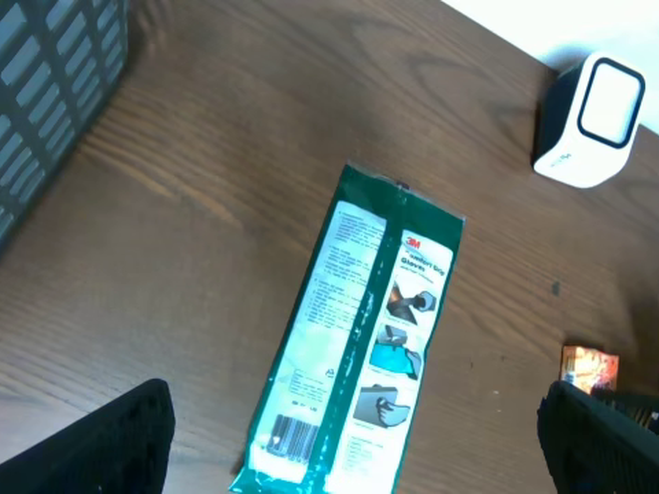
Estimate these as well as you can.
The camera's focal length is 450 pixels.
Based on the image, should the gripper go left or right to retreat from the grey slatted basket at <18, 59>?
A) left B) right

B

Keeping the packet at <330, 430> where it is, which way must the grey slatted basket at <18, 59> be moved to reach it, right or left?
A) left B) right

B

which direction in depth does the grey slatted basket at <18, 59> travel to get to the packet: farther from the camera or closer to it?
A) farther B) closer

A

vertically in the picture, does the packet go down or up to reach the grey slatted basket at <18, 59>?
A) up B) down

A

